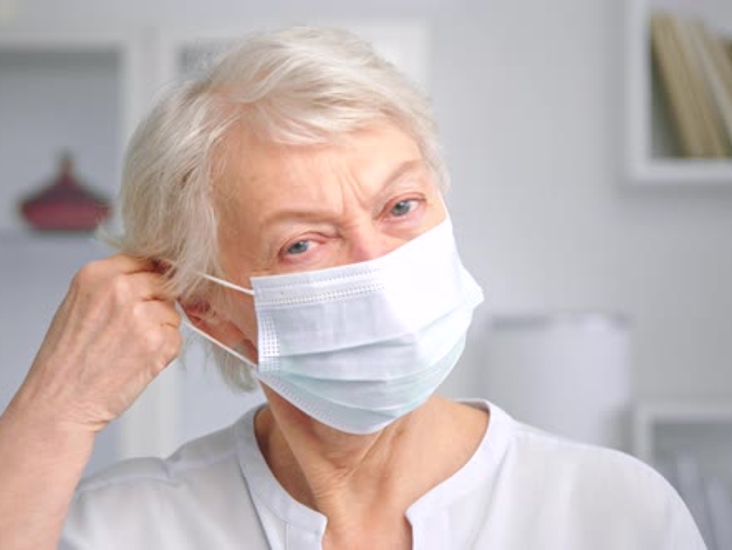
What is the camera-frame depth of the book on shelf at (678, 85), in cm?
276.6
